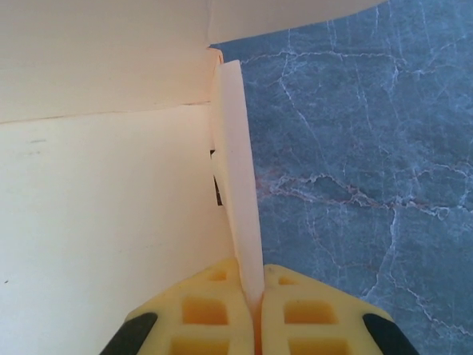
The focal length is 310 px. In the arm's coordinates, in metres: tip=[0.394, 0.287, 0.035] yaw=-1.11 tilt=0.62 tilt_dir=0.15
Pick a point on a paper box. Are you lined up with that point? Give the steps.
Paper box: at (120, 103)
Spot straight below the gripper: (248, 265)
Offset right in the image: about -0.045 m
Offset up in the image: about 0.054 m
Image right, in the arm's axes = (cos(yaw), sin(yaw)) = (cos(-1.11), sin(-1.11)) = (0.445, -0.896)
Image up, in the arm's axes = (-sin(yaw), cos(yaw)) = (0.896, 0.445)
Move = offset right * image right + offset up * image up = -0.045 * (0.445, -0.896) + 0.054 * (0.896, 0.445) = (0.028, 0.064) m
Target = tip + move = (0.394, 0.287) + (0.028, 0.064) = (0.422, 0.351) m
Length of the move = sqrt(0.028^2 + 0.064^2) = 0.070 m
Lined up (within 0.02 m)? 0.070 >= 0.02, so no
